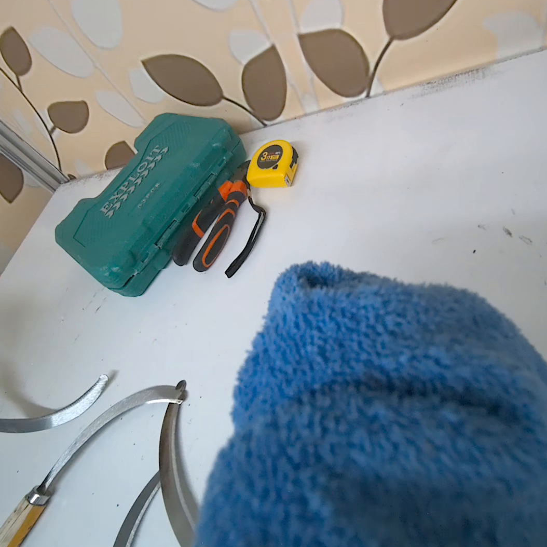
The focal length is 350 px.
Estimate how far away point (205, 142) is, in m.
0.443
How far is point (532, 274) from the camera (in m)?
0.257
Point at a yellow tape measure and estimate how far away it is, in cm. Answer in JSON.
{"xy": [277, 158], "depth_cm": 41.6}
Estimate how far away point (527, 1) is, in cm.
35.6
